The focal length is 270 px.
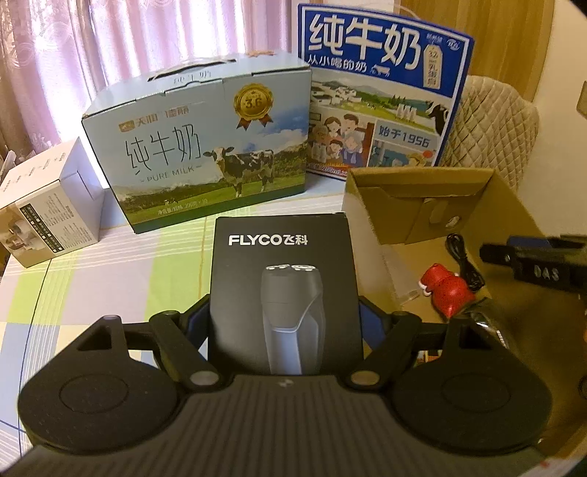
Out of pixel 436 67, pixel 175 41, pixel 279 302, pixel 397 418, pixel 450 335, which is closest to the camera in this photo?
pixel 397 418

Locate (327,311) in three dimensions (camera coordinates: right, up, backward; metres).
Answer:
(0.020, -0.038, -0.128)

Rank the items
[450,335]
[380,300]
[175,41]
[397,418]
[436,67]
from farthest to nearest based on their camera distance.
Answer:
1. [175,41]
2. [436,67]
3. [380,300]
4. [450,335]
5. [397,418]

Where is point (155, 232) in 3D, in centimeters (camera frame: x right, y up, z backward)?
(-19.4, 0.2, -37.5)

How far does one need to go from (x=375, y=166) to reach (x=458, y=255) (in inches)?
7.26

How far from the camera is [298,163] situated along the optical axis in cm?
37.8

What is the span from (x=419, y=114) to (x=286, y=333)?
332 millimetres

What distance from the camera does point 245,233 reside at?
0.479 ft

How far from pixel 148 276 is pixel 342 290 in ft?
0.944

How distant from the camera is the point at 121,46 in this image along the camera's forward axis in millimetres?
813

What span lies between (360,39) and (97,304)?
1.583 ft

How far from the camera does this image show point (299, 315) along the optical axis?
0.126 m

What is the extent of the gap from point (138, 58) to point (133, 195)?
3.331ft

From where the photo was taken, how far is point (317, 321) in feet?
0.411

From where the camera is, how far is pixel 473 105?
1.298 feet

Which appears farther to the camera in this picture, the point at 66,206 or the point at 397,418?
the point at 66,206

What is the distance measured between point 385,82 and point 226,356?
34.8 cm

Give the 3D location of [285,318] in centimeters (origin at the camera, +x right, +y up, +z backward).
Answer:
(0.0, -4.0, -12.5)

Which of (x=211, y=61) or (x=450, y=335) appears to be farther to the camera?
(x=211, y=61)

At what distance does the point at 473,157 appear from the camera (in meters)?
0.463

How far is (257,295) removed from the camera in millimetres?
131

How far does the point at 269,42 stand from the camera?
954 millimetres
